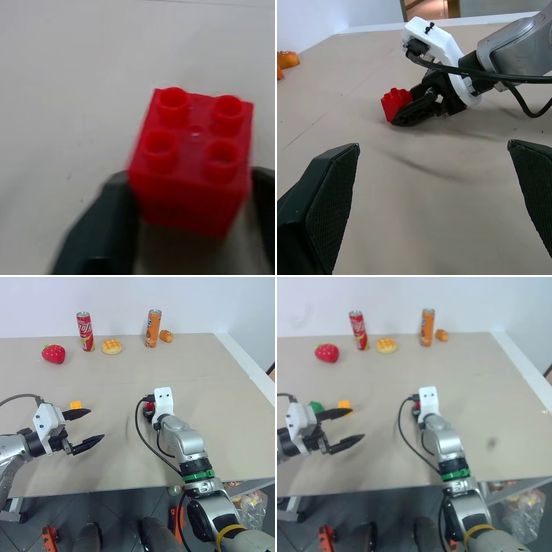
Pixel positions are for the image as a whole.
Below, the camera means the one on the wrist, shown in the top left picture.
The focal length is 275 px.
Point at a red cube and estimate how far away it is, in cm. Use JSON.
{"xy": [193, 160], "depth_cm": 7.5}
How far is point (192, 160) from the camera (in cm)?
7.5
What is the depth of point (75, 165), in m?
0.108
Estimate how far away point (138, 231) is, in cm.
8.7
